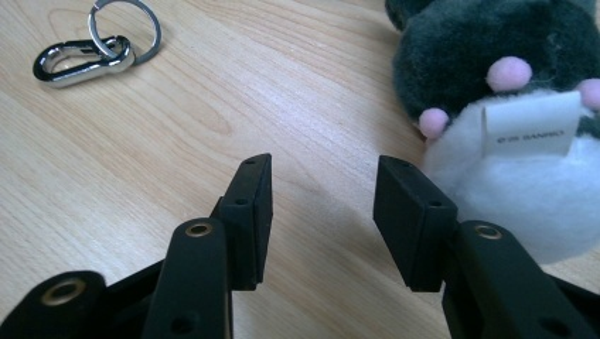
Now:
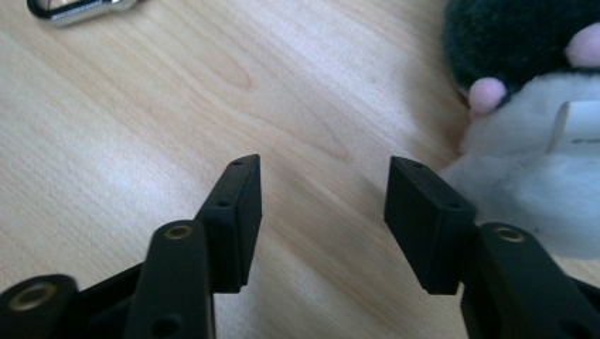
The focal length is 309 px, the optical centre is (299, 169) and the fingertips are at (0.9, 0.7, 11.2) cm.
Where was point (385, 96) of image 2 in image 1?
[352, 136]
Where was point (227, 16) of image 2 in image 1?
[210, 75]
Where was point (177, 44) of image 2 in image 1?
[165, 99]
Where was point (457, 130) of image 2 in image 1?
[416, 160]
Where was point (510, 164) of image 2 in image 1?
[458, 172]
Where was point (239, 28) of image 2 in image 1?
[221, 85]
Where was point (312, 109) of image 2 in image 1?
[286, 149]
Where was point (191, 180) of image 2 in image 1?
[171, 218]
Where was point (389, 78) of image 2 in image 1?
[354, 120]
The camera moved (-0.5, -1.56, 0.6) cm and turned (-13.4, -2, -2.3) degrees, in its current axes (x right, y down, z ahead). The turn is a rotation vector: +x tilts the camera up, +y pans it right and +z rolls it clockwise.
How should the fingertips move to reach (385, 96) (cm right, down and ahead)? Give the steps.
Same point in image 1: (352, 136)
Lens distortion: small
Corrected for the turn = (352, 136) rotated by (13.4, 2, 2.3) degrees = (369, 62)
Disparity in y = 62 - 96 = -34 px
Pixels from centre = 62 - 169 = -107 px
Depth = (focal length * move down - pixels from centre * move ahead) / disparity = (309 * (-1.56) - (-107) * 0.6) / (-34) = (-482.04 - (-64.2)) / (-34) = -417.84 / (-34) = 12.3 cm
Right of the camera = (x - centre x) * depth / focal length = (385 - 299) * 12.3 / 309 = 3.4 cm
Down from the camera = (y - centre y) * depth / focal length = (96 - 169) * 12.3 / 309 = -2.9 cm
Offset = (right, down, depth) - fingertips = (3.4, -2.9, 12.3) - (0.9, 0.7, 11.2) = (2.5, -3.6, 1.1) cm
Would the fingertips close on that exact spot? no
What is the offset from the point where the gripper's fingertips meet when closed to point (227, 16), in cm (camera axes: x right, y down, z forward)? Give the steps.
Same point in image 1: (210, 75)
Lens distortion: small
Corrected for the turn = (210, 75) rotated by (13.4, 2, 2.3) degrees = (218, -14)
Disparity in y = -14 - 16 = -30 px
Pixels from centre = -14 - 169 = -183 px
Depth = (focal length * move down - pixels from centre * move ahead) / disparity = (309 * (-1.56) - (-183) * 0.6) / (-30) = (-482.04 - (-109.8)) / (-30) = -372.24 / (-30) = 12.4 cm
Right of the camera = (x - centre x) * depth / focal length = (227 - 299) * 12.4 / 309 = -2.9 cm
Down from the camera = (y - centre y) * depth / focal length = (16 - 169) * 12.4 / 309 = -6.1 cm
Offset = (right, down, depth) - fingertips = (-2.9, -6.1, 12.4) - (0.9, 0.7, 11.2) = (-3.8, -6.8, 1.2) cm
Would the fingertips close on that exact spot? no
